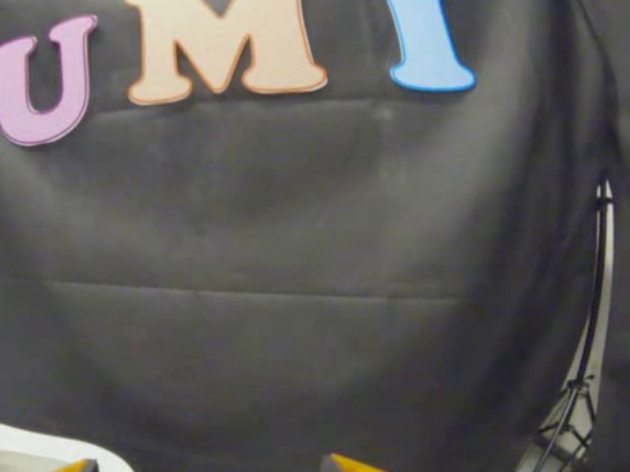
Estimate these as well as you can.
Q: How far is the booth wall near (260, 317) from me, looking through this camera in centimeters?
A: about 66.2 centimeters
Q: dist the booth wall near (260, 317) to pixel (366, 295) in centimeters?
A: about 16.8 centimeters
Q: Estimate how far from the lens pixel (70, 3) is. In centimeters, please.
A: about 67.8 centimeters
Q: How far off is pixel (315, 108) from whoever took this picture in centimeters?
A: about 68.1 centimeters
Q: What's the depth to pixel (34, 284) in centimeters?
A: about 65.0 centimeters
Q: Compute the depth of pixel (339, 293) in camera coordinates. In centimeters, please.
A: about 66.8 centimeters
